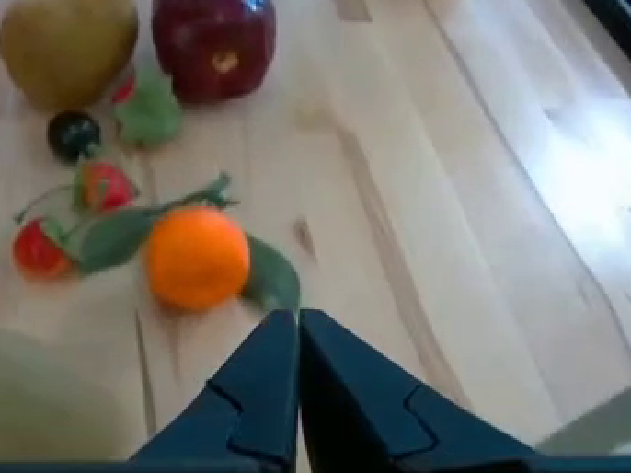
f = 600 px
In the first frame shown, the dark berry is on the left.
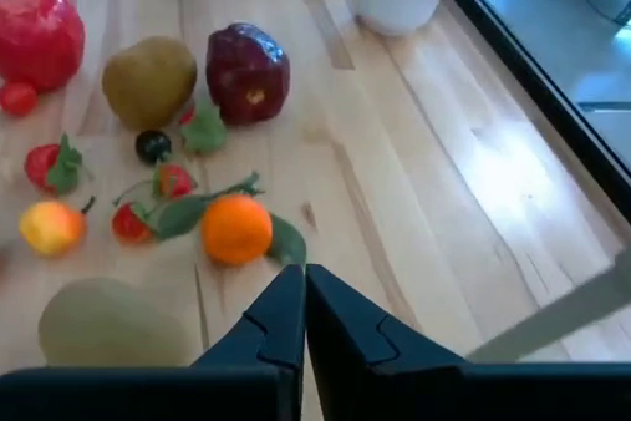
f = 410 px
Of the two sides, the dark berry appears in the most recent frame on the left.
